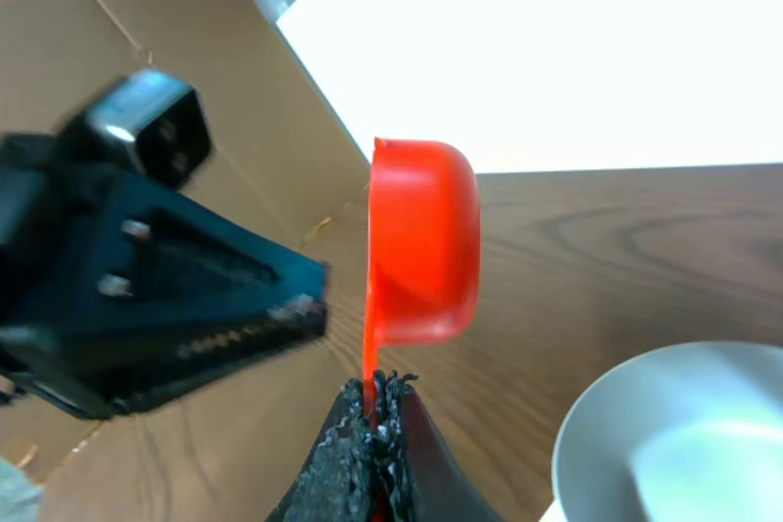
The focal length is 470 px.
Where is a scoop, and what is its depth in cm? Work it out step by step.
Pixel: (424, 208)
Opposite edges: (369, 273), (478, 277)
Span in pixels = √((478 - 369)² + (277 - 273)²) = 109 px
True span ≈ 2.5 cm
Depth = focal length × true span / span in pixels = 470 × 2.5 / 109 = 10.8 cm
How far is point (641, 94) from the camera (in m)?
0.438
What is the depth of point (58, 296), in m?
0.132
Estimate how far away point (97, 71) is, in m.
0.747
